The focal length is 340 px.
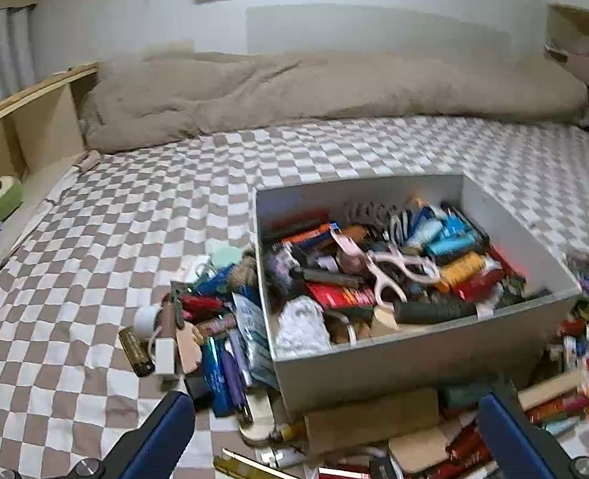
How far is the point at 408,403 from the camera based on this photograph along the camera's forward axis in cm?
26.5

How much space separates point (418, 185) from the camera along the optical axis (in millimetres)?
463

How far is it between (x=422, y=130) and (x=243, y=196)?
610 millimetres

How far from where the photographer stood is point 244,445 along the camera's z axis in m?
0.267

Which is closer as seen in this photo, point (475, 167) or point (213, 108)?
point (475, 167)

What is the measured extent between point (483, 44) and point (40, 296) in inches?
68.93

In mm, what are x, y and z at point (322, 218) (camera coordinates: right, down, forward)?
(37, -28, 462)

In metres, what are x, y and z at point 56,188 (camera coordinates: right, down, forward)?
(-0.624, -0.162, 0.733)

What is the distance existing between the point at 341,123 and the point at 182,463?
97.8 centimetres

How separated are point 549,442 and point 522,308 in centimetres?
22.4

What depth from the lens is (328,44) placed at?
1181mm

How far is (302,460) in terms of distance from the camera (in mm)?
251

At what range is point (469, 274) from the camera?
0.325 metres

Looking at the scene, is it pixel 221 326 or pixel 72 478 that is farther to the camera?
pixel 221 326

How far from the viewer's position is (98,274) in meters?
0.486

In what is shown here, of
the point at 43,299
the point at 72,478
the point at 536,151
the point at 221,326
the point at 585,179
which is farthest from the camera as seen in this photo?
the point at 536,151

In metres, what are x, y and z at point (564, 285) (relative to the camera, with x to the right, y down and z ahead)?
(0.281, 0.037, 0.273)

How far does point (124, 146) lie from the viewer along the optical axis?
0.937m

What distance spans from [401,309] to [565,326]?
0.832 ft

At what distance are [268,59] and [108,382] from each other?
1076mm

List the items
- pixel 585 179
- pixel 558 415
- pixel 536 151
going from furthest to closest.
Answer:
1. pixel 536 151
2. pixel 585 179
3. pixel 558 415

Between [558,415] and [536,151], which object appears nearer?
[558,415]

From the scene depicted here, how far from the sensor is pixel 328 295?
1.039 feet
